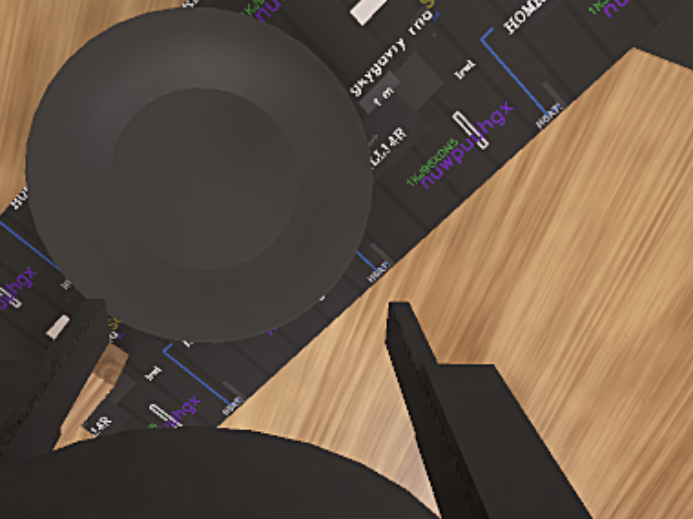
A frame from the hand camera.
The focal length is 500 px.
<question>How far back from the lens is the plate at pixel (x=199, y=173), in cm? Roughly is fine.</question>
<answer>33 centimeters</answer>
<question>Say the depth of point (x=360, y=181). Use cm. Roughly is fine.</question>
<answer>33 centimeters</answer>
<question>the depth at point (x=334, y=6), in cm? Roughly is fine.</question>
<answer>30 centimeters</answer>
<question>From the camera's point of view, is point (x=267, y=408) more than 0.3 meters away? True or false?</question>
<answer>true</answer>
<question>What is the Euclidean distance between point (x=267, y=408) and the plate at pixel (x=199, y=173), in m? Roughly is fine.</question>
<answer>0.20 meters</answer>
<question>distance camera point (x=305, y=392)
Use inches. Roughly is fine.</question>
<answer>16 inches</answer>
